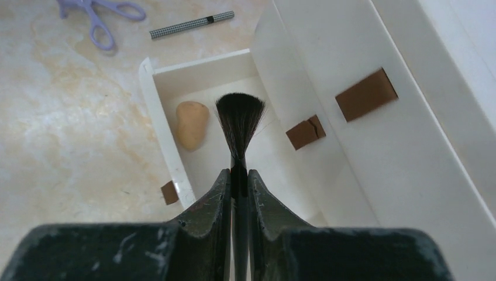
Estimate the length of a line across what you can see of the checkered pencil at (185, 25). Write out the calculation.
Actual size ≈ 12.9 cm
Endpoints: (150, 35), (233, 13)
Size in the image = √((233 - 150)² + (35 - 13)²) = 86 px
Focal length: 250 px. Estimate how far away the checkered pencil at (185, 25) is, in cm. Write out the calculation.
Distance = focal length · actual size / size in the image = 250 · 12.9 / 86 = 37.5 cm
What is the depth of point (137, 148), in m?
0.303
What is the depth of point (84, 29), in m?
0.323
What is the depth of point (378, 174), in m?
0.175
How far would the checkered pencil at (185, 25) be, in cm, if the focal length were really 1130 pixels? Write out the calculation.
Distance = focal length · actual size / size in the image = 1130 · 12.9 / 86 = 169.5 cm
